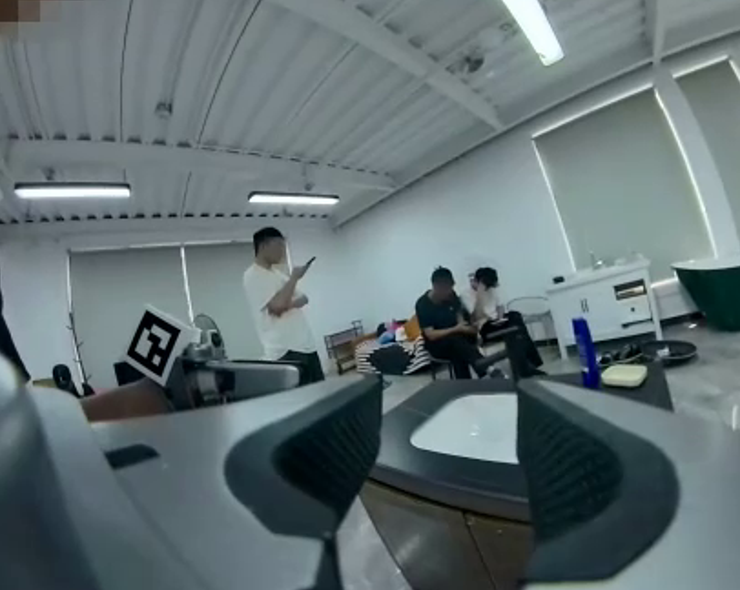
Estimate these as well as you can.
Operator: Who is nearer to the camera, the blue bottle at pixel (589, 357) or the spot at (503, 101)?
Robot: The blue bottle at pixel (589, 357)
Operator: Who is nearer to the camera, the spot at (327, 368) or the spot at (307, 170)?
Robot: The spot at (307, 170)
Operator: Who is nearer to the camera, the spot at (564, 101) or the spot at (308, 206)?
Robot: The spot at (564, 101)
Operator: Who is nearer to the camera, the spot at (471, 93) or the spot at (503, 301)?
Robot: The spot at (471, 93)
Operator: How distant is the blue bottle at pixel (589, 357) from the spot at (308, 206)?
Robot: 4.93 m
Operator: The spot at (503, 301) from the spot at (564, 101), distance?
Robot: 2.69 m
